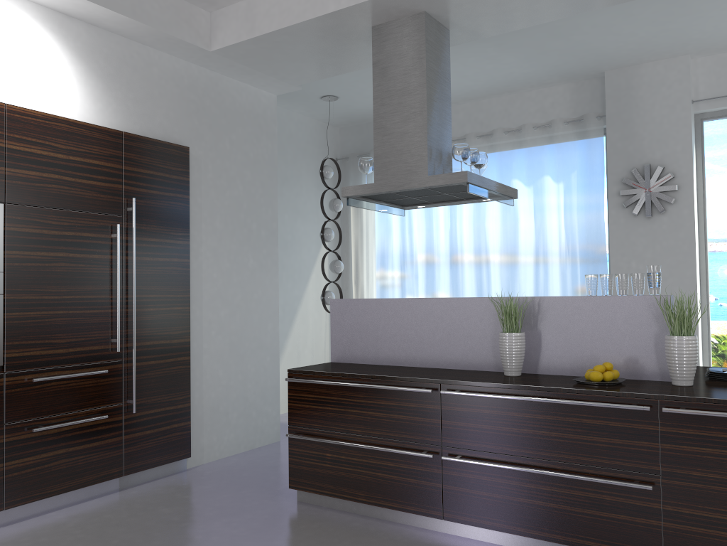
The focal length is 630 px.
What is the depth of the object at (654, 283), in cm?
335.6
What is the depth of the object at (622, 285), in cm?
344.5
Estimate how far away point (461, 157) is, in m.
4.168
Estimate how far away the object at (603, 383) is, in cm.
325.0
